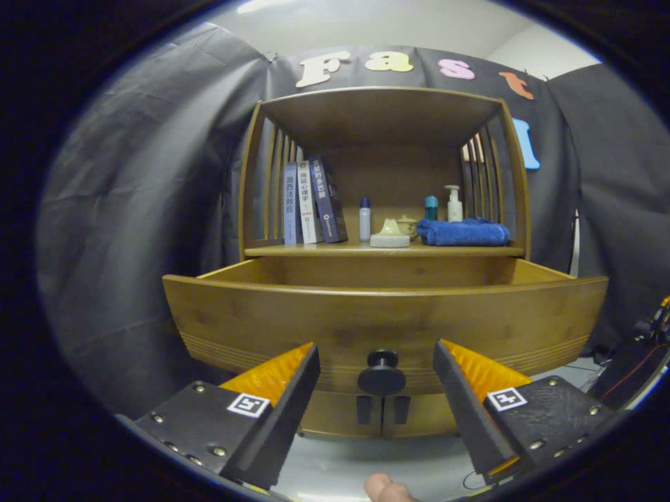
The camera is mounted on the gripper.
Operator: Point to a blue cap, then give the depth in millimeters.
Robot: <365, 203>, 632 millimetres
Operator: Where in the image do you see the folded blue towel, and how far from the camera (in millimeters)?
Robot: <462, 232>, 383 millimetres
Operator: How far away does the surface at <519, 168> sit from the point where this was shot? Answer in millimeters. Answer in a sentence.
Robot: The image puts the surface at <519, 168> at a depth of 299 millimetres.
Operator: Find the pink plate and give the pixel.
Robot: I don't see a pink plate.
